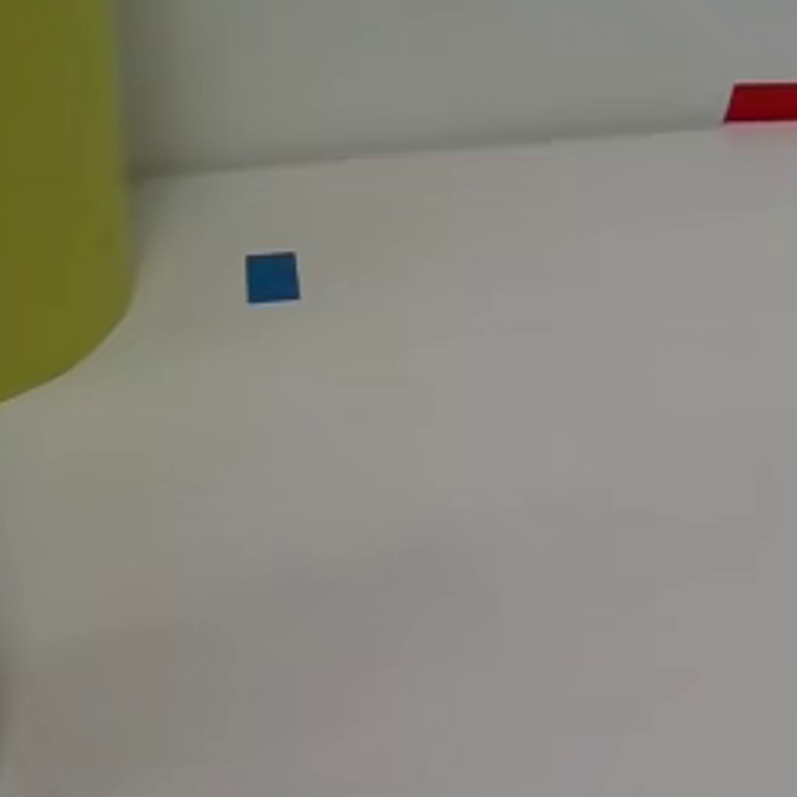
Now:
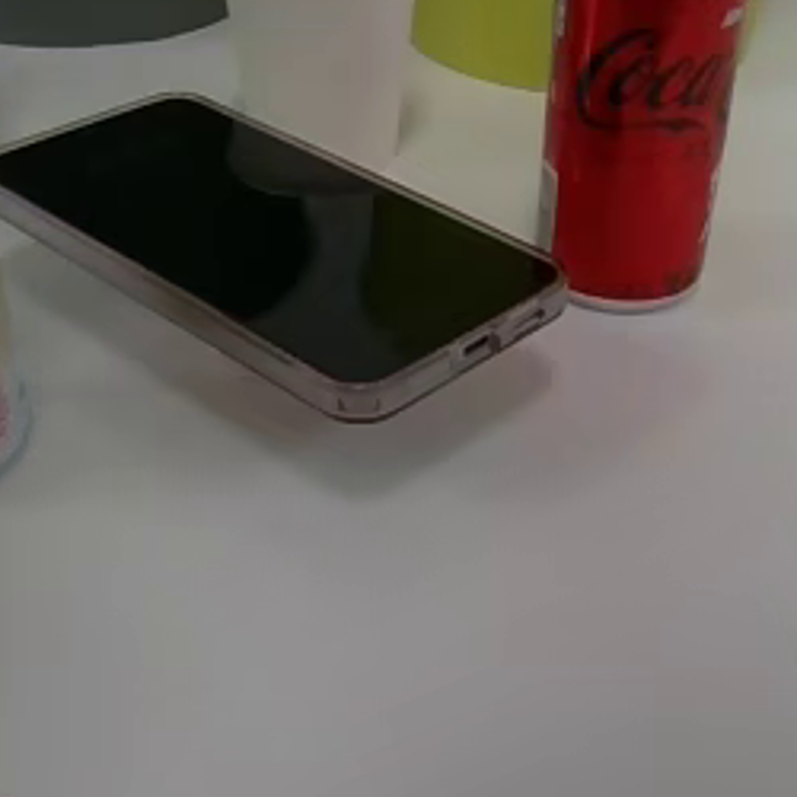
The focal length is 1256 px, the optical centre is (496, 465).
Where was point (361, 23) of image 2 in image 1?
out of view
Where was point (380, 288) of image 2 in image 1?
out of view
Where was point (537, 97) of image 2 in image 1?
out of view
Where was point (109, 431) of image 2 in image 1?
out of view
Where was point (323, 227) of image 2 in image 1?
out of view
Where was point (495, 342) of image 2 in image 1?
out of view
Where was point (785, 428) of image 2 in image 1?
out of view
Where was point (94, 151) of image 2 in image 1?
out of view
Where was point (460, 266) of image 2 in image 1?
out of view
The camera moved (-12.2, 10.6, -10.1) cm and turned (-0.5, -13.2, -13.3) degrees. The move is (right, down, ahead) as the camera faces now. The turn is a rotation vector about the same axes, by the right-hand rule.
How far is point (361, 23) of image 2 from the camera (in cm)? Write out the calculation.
Match in image 1: out of view, so can't triangulate
Estimated depth ≈ 39.8 cm
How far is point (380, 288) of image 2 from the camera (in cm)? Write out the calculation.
Match in image 1: out of view, so can't triangulate
Estimated depth ≈ 30.6 cm
